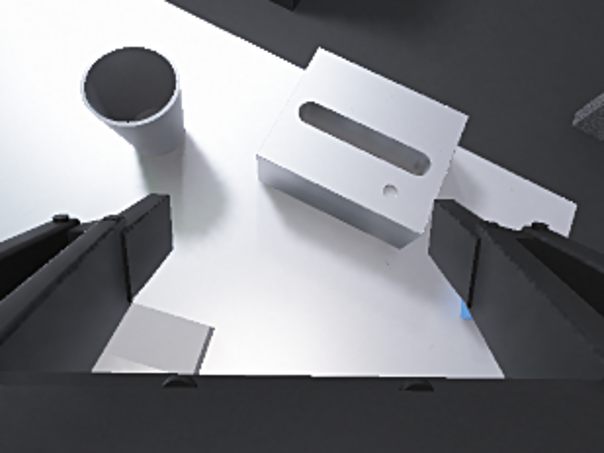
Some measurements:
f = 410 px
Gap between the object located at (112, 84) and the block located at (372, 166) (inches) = 2.8 in
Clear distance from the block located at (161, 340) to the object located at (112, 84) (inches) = 5.0 in
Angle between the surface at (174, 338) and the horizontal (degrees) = 0°
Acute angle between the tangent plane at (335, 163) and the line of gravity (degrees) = 90°
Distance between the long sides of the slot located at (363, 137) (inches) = 0.9 in
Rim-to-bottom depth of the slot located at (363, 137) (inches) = 1.5 in
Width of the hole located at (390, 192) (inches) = 0.5 in
